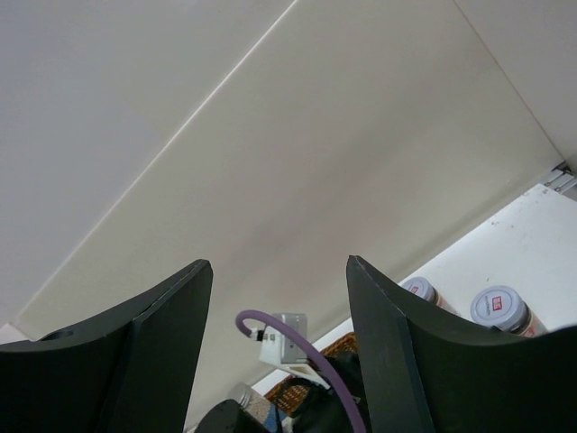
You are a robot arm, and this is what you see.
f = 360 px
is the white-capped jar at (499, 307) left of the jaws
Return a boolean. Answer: false
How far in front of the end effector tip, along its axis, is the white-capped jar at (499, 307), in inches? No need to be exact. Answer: Estimated 4 in.
